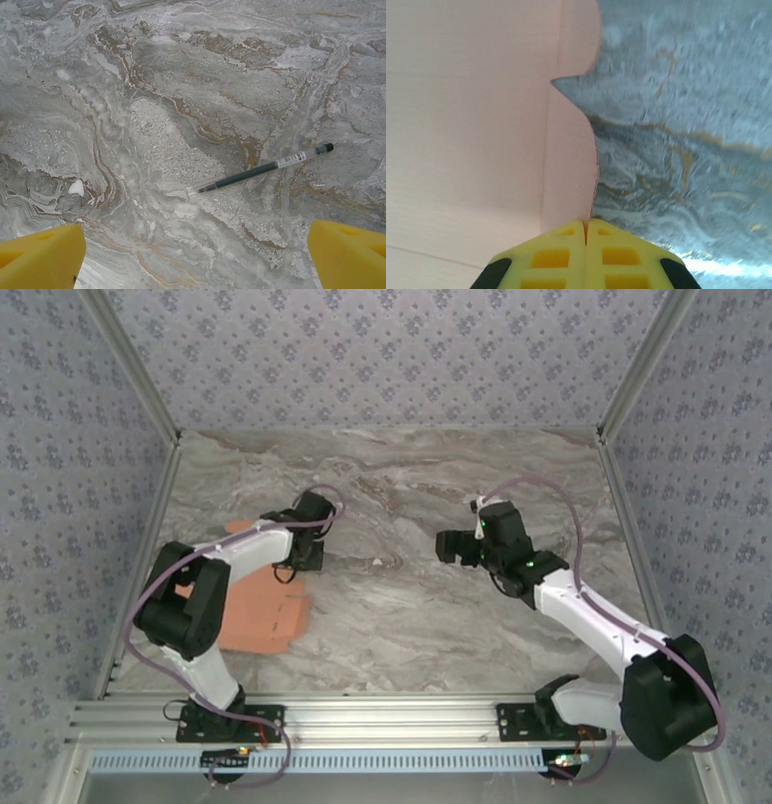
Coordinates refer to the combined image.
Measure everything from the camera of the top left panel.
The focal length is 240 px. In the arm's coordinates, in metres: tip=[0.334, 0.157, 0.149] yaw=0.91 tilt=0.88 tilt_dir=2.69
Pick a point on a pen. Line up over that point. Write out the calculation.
Pen: at (259, 172)
Going straight down, the gripper lands at: (232, 241)
Offset right in the image ≈ 0.030 m
Offset up in the image ≈ 0.059 m
Image right, in the arm's axes = (cos(yaw), sin(yaw)) = (cos(0.91), sin(0.91)) = (0.614, 0.790)
Image up, in the arm's axes = (-sin(yaw), cos(yaw)) = (-0.790, 0.614)
Move = offset right × image right + offset up × image up = 0.030 × (0.614, 0.790) + 0.059 × (-0.790, 0.614) = (-0.028, 0.060) m
Target = tip + move = (0.334, 0.157) + (-0.028, 0.060) = (0.306, 0.217) m
Length of the move = √((-0.028)² + 0.060²) = 0.066 m
Lined up before the move (within 0.02 m)? 0.066 ≥ 0.02, so no
